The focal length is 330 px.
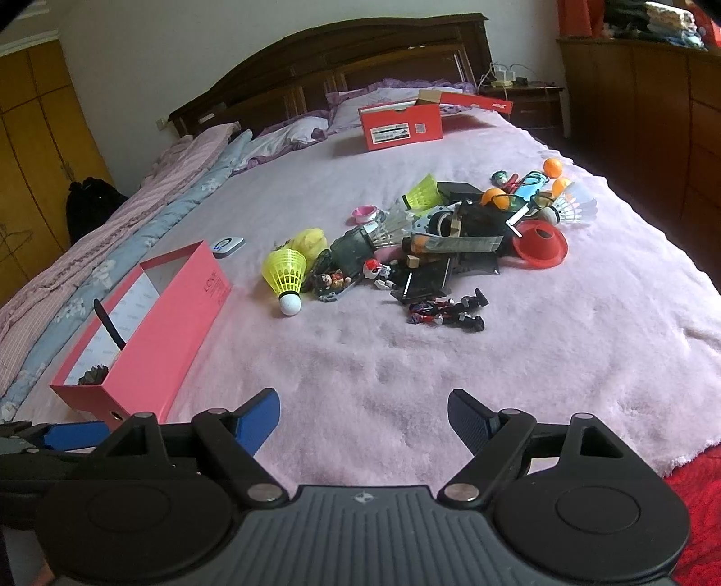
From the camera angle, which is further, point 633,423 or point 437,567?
point 633,423

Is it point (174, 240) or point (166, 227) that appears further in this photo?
point (166, 227)

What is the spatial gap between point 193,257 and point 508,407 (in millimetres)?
432

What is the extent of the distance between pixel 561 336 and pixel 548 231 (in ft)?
0.47

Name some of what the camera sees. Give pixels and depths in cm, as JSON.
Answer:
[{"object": "nightstand", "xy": [532, 106], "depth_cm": 133.8}, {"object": "dark wooden headboard", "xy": [325, 59], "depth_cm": 155.1}, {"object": "fluffy pink blanket", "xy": [518, 361], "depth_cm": 26.7}]

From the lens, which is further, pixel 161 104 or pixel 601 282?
pixel 161 104

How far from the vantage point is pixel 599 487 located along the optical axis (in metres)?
0.05

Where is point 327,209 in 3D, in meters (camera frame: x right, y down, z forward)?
(-0.078, -0.214, 0.673)

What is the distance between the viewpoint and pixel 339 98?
1.60m

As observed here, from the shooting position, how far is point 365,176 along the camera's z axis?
2.567ft

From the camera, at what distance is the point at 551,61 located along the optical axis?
1352 mm

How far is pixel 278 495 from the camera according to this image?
5.4cm

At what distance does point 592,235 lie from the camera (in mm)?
363

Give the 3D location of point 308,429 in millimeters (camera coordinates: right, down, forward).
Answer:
(-49, 101, 275)

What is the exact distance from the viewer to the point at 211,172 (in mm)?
1449

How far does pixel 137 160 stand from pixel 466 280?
2864 millimetres

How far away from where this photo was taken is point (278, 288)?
421mm

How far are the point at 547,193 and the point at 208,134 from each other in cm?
181.8
